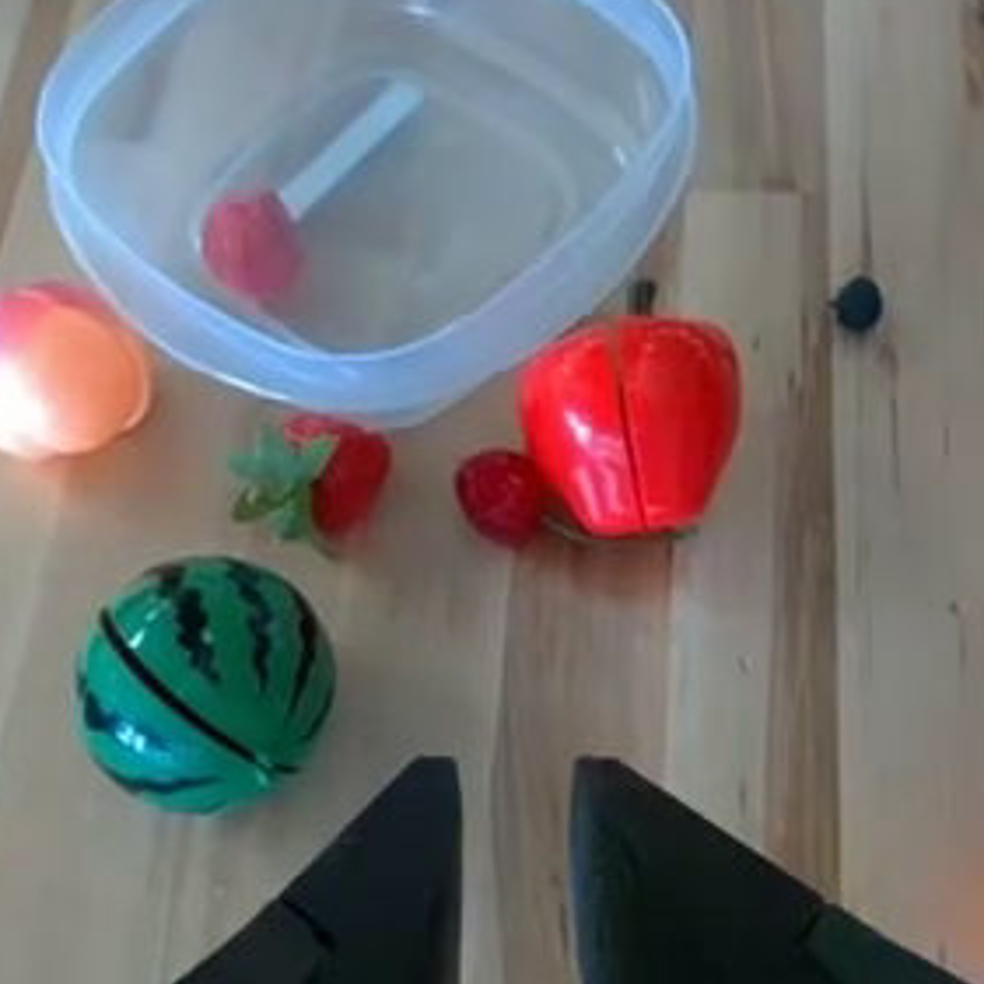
- What's the spatial distance between the glowing peach-coloured ball near [47, 358] and the strawberry near [320, 463]?
Options: 0.173 m | 0.369 m | 0.081 m
- 0.081 m
- Can you estimate how wide the striped green ball near [208, 667] actually is?
Options: 0.033 m | 0.019 m | 0.058 m | 0.011 m
- 0.058 m
- Tell me if the strawberry near [320, 463] would slide into a 0.021 m opening without touching the sides.
Options: No | Yes
- No
- Say the depth of the glowing peach-coloured ball near [47, 358].
Options: 0.191 m | 0.801 m | 0.497 m | 0.308 m
- 0.308 m
- Compute the depth of the striped green ball near [208, 667] in camera coordinates.
Options: 0.134 m | 0.250 m | 0.469 m
- 0.250 m
- Estimate depth: the strawberry near [320, 463].
Options: 0.171 m | 0.303 m
- 0.303 m
